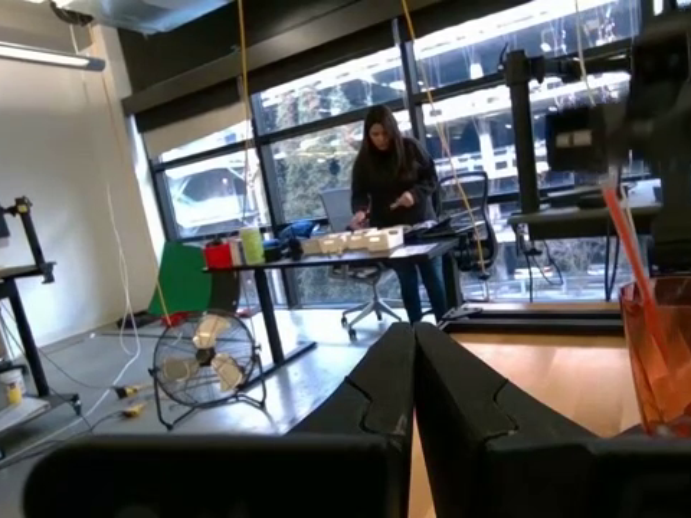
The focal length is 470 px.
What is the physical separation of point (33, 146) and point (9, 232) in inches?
50.12

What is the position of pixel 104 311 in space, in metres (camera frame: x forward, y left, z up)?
(4.888, 2.465, -0.542)

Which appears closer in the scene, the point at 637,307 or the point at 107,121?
the point at 637,307

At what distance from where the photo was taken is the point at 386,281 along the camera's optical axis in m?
3.862

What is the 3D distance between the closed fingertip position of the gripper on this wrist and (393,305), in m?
3.783

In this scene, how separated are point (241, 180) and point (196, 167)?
584 millimetres

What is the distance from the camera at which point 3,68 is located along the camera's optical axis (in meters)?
4.237

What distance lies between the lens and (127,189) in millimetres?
5132

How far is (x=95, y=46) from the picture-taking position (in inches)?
190.76

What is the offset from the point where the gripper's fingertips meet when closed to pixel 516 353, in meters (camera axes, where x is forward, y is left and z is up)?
(0.623, -0.259, -0.132)

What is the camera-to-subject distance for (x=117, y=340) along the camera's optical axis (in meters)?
4.793

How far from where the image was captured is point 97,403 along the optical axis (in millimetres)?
3231

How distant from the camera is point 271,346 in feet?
11.191

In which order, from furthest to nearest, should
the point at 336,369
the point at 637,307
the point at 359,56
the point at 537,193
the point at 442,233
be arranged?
1. the point at 359,56
2. the point at 336,369
3. the point at 442,233
4. the point at 537,193
5. the point at 637,307

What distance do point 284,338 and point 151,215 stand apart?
2.428m

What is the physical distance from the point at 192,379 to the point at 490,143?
2649 mm

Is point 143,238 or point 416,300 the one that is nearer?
point 416,300

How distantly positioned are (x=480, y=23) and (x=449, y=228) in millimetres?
1669

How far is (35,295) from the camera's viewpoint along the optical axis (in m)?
4.407

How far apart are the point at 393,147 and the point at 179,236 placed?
10.480 ft

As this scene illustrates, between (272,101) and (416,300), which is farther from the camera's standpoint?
(272,101)

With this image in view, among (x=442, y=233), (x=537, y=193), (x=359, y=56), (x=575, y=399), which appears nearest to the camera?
(x=575, y=399)

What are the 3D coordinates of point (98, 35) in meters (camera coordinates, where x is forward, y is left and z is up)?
(4.857, 2.502, 2.276)

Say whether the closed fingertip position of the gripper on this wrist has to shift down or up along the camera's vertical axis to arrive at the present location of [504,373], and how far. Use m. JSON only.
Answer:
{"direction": "down", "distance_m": 0.149}

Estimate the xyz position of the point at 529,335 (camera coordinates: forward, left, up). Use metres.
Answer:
(0.789, -0.320, -0.134)

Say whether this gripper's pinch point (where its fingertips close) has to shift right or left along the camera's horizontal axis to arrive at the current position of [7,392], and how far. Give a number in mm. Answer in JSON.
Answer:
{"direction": "left", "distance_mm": 2318}

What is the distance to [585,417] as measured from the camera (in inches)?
20.38
